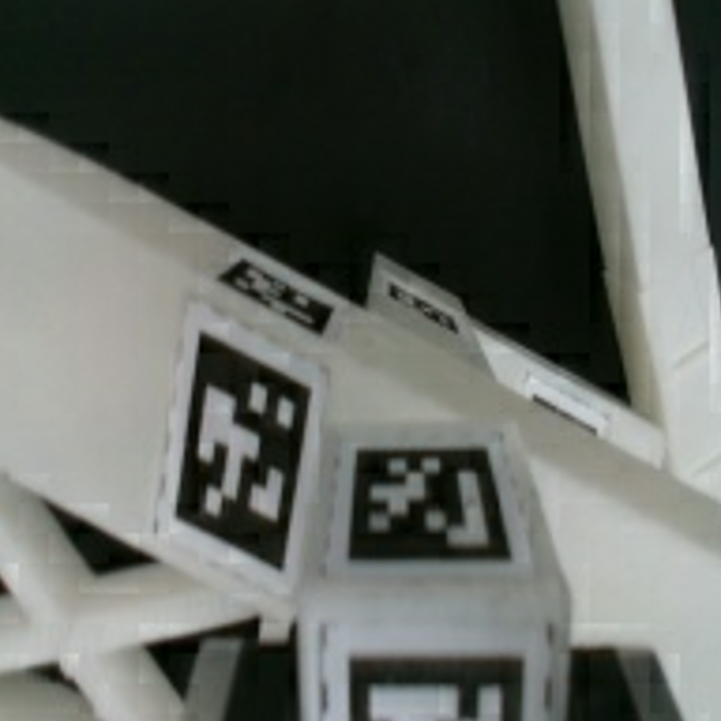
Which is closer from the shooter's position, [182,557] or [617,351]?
[182,557]

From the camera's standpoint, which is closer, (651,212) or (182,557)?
(182,557)

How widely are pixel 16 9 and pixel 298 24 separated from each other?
0.09 meters

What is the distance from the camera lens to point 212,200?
7.66 inches

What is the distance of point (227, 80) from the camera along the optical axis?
7.48 inches

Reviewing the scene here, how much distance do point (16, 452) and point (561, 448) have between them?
0.10 m

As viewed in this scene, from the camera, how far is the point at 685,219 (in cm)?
16.1

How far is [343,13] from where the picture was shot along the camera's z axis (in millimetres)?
186

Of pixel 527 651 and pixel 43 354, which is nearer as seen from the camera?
pixel 527 651

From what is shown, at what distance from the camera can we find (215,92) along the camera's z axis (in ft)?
0.62

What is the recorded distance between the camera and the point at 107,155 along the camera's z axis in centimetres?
19.5

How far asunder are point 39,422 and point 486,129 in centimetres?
13.3

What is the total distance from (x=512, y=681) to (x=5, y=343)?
99mm

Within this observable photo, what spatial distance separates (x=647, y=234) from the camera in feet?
0.53

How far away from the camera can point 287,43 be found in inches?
7.38

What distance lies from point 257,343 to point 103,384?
3.0 centimetres

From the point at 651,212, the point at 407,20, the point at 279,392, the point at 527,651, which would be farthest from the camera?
the point at 407,20

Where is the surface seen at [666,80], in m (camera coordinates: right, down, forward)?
(0.082, -0.042, 0.158)

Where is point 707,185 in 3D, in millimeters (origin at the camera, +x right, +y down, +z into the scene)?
(112, -32, 188)

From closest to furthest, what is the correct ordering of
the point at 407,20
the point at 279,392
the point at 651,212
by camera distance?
the point at 279,392
the point at 651,212
the point at 407,20

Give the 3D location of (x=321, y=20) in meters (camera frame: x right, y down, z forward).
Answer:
(-0.012, -0.059, 0.186)

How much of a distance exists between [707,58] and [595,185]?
4.5 centimetres

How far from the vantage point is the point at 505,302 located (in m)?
0.20
